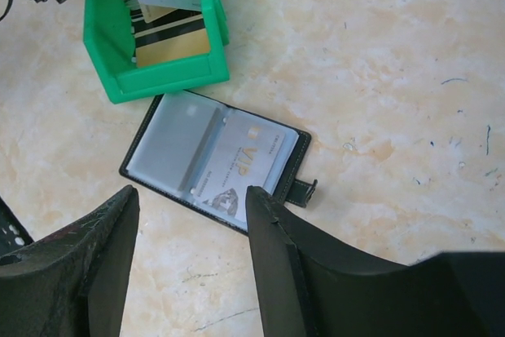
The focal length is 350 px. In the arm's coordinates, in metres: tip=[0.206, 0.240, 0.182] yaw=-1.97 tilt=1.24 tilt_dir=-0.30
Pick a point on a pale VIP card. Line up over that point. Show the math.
Pale VIP card: pixel (249, 141)
Going straight down, the gripper lands at: (250, 234)
Gap right in the picture: about 0.006 m
Gap up in the picture: about 0.079 m
Picture right, in the arm's axes = (cos(yaw), sin(yaw)) = (cos(-1.97), sin(-1.97)) = (-0.389, -0.921)
Picture up, in the arm's axes = (-sin(yaw), cos(yaw)) = (0.921, -0.389)
Move = gap right * picture right + gap up * picture up = 0.006 * (-0.389, -0.921) + 0.079 * (0.921, -0.389) = (0.070, -0.036) m
Target = tip + move = (0.206, 0.240) + (0.070, -0.036) = (0.276, 0.204) m
Distance to move = sqrt(0.070^2 + (-0.036)^2) = 0.079 m
Already lined up (within 0.02 m)? 0.079 >= 0.02, so no
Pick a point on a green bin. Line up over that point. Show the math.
Green bin: pixel (132, 83)
Going straight down, the gripper lands at: (250, 234)
Gap right in the picture: about -0.100 m
Gap up in the picture: about 0.137 m
Picture right, in the arm's axes = (cos(yaw), sin(yaw)) = (cos(-1.97), sin(-1.97)) = (-0.389, -0.921)
Picture up, in the arm's axes = (-sin(yaw), cos(yaw)) = (0.921, -0.389)
Move = gap right * picture right + gap up * picture up = -0.100 * (-0.389, -0.921) + 0.137 * (0.921, -0.389) = (0.165, 0.039) m
Target = tip + move = (0.206, 0.240) + (0.165, 0.039) = (0.371, 0.279) m
Distance to move = sqrt(0.165^2 + 0.039^2) = 0.170 m
Already lined up (within 0.02 m)? 0.170 >= 0.02, so no
